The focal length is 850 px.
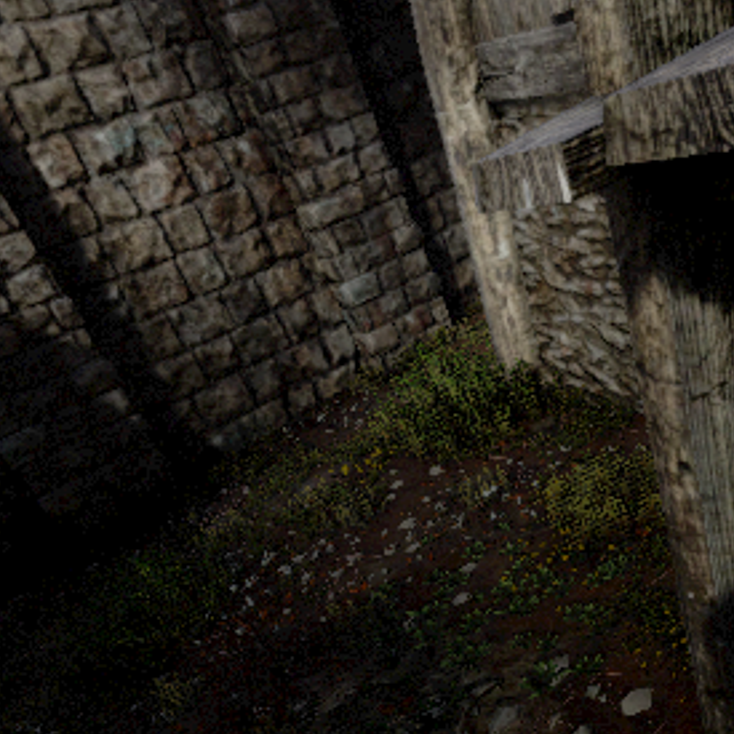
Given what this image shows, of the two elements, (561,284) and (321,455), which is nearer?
(561,284)

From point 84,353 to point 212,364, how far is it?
154 centimetres

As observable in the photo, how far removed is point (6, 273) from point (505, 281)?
4.81 meters

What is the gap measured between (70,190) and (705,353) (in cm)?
873

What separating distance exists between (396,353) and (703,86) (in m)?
10.2

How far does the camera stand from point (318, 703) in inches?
199

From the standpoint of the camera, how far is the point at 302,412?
1143cm

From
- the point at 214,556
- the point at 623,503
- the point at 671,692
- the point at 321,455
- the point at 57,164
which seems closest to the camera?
the point at 671,692

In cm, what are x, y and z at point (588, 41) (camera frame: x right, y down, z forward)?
(58, -81, 234)

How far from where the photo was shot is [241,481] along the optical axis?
386 inches

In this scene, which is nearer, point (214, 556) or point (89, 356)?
point (214, 556)

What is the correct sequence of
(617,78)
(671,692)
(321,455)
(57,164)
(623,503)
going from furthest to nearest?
1. (57,164)
2. (321,455)
3. (623,503)
4. (671,692)
5. (617,78)

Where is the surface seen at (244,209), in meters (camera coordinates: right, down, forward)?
(-1.30, -1.69, 11.02)

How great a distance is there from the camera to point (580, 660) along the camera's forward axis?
14.0 feet

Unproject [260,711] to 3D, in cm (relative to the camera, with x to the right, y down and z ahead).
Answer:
(-67, 215, 523)

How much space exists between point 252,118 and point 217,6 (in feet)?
3.62

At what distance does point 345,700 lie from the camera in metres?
4.97

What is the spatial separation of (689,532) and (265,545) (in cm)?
560

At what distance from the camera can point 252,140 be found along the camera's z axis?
1106 centimetres

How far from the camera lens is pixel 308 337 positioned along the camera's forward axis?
11.5 meters

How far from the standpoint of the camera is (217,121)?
10849 mm

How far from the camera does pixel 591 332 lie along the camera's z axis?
7.25m

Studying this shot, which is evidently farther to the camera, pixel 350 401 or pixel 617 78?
pixel 350 401
